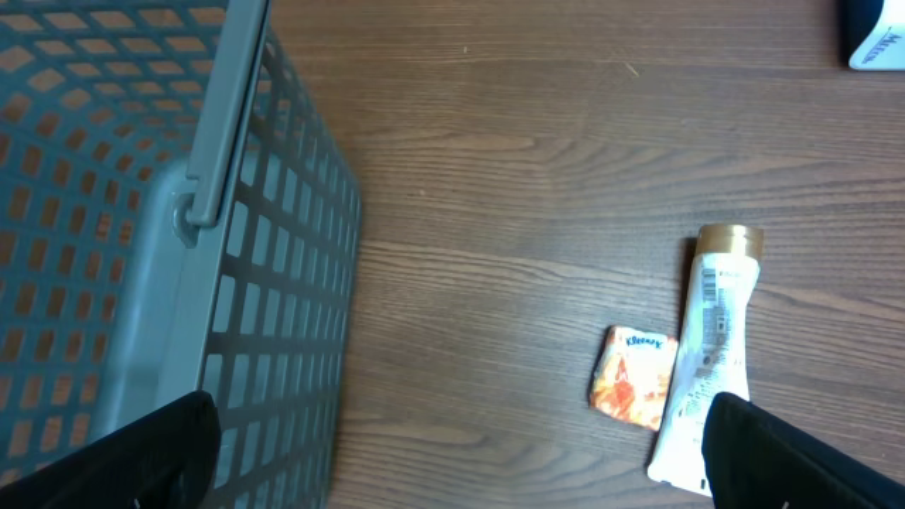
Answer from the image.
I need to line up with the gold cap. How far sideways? 21.8 cm right
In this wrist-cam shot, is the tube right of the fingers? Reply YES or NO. YES
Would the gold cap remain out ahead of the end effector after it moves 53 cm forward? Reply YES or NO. NO
